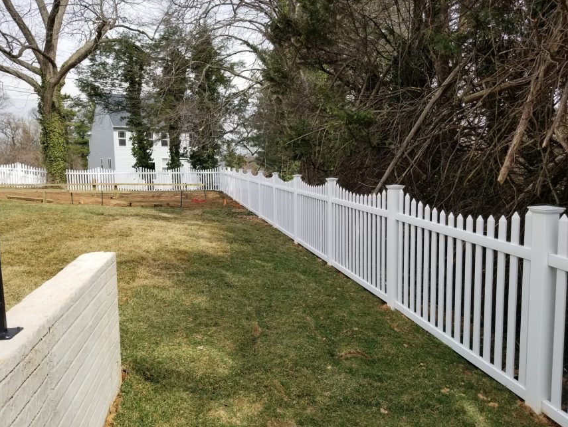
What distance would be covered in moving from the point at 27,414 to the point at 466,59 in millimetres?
5264

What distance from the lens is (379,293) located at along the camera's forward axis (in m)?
5.57

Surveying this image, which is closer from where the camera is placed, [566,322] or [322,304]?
[566,322]

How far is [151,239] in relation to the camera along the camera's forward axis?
7.78m

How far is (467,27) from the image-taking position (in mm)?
4977

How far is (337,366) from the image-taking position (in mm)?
3820

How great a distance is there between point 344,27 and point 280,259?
3818 mm

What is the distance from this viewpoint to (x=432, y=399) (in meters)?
3.32

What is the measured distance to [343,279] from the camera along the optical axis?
21.4ft

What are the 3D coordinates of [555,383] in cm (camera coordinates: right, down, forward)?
(176, 110, 290)

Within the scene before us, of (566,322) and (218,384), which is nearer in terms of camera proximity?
(218,384)

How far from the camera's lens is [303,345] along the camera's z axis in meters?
4.20

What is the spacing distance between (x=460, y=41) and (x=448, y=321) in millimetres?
3003

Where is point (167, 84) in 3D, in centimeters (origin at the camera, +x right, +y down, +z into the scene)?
(-340, -376, 1309)

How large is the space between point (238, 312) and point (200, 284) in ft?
3.29

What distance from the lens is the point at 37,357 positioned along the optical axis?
178 cm

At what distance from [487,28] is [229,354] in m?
4.28

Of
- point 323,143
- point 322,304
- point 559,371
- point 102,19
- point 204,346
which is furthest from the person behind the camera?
point 102,19

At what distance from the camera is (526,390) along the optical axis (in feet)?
10.4

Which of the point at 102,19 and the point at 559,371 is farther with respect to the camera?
the point at 102,19

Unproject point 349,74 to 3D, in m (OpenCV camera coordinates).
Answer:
(1.17, -2.50, 8.01)

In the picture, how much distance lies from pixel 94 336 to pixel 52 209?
9.19 metres

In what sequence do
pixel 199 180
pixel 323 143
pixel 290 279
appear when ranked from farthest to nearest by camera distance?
pixel 199 180 > pixel 323 143 > pixel 290 279
